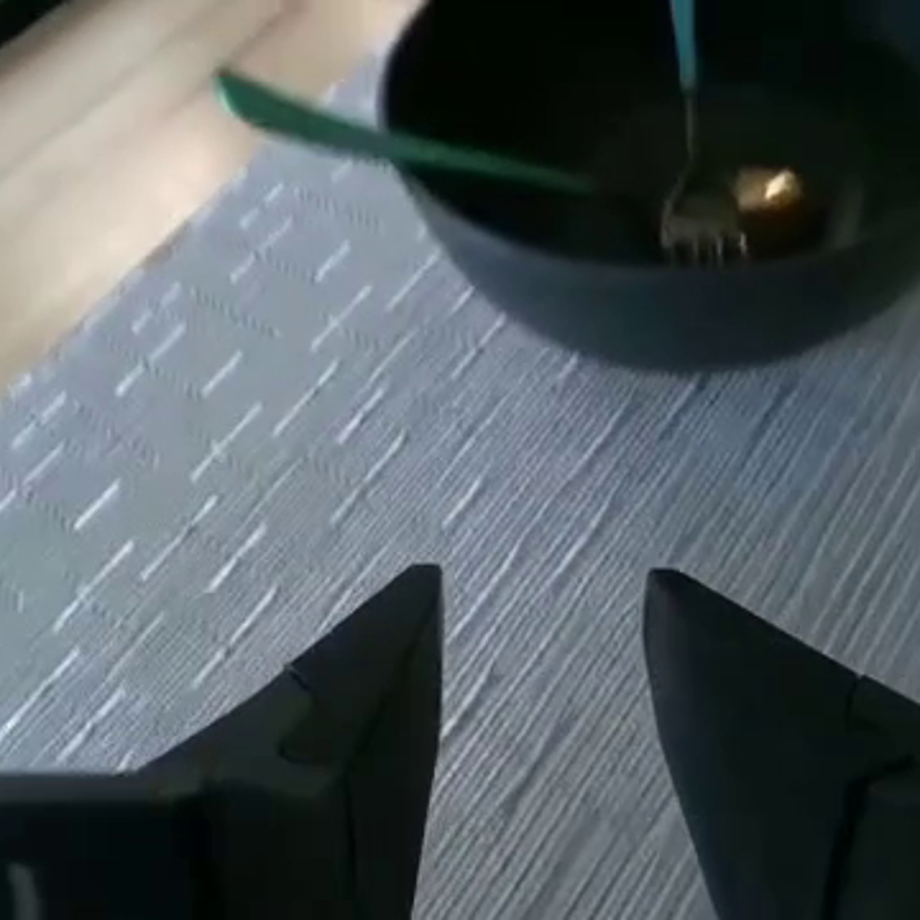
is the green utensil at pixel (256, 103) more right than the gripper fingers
No.

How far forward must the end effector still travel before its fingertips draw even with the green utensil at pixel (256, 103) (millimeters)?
80 mm.

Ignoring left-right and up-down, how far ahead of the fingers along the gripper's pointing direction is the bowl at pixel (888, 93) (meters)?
0.147 m.

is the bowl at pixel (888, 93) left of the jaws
No.

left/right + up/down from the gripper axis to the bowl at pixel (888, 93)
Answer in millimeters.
99 mm to the right, 75 mm up.

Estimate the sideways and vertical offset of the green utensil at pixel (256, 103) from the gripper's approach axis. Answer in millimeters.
55 mm to the left, 67 mm up.

